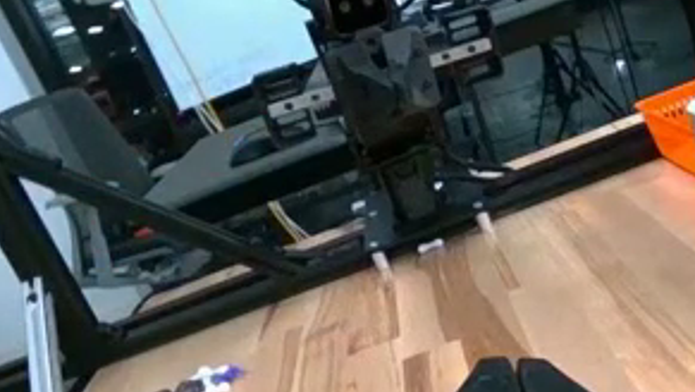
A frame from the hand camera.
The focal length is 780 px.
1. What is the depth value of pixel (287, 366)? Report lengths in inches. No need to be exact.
24
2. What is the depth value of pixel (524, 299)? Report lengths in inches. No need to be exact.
22
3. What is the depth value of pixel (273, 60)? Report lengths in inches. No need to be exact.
133
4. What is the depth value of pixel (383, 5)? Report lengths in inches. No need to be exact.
24
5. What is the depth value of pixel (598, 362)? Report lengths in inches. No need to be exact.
17
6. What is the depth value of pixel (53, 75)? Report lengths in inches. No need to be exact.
149
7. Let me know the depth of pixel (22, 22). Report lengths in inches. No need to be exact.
148
